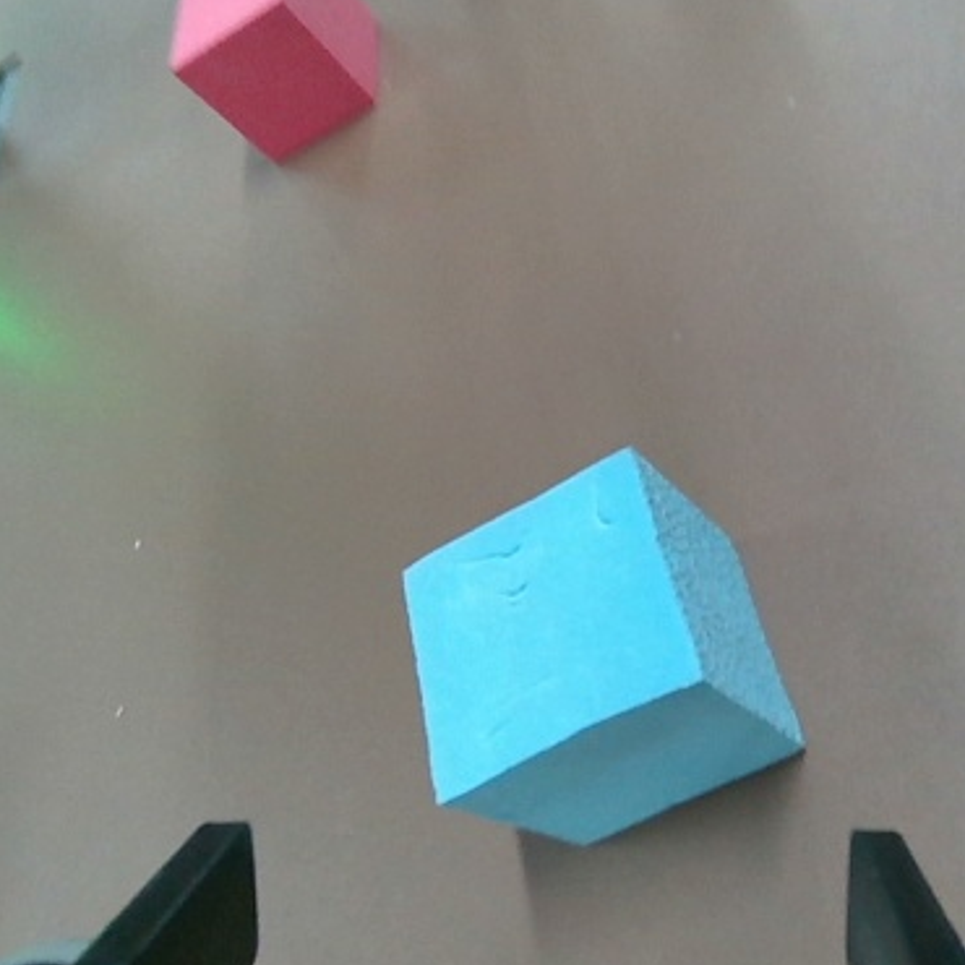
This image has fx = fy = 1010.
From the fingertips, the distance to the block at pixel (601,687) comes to 3.8 centimeters.
